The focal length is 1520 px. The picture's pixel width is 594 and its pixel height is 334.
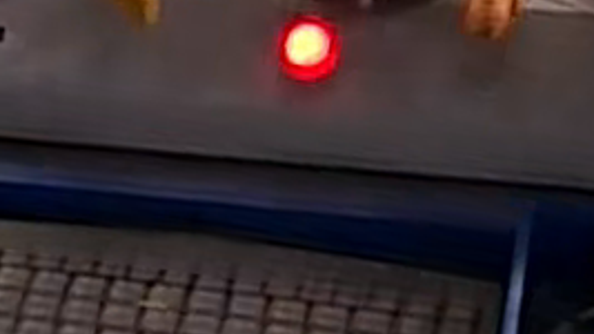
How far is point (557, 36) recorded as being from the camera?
28.49 inches

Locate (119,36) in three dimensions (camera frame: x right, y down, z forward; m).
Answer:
(-0.091, -0.066, 0.771)

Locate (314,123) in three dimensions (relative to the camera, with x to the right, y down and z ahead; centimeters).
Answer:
(0.9, -2.1, 74.5)

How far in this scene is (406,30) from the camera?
0.740 m

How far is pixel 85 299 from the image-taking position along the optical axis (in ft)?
2.269

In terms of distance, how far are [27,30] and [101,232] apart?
0.119m

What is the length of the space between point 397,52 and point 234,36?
0.080 meters

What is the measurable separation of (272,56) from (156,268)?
4.71 inches

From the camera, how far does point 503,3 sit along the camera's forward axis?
70.7 cm

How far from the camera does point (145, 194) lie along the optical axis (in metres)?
0.786

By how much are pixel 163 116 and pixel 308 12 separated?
89 millimetres

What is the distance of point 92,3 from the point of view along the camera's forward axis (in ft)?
2.562

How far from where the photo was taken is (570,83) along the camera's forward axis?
72.6 centimetres

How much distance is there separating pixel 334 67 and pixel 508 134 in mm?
89

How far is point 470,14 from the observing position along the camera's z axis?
707mm

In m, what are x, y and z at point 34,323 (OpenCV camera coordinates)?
(-0.118, 0.071, 0.678)

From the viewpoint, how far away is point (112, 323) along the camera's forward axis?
67.6 centimetres
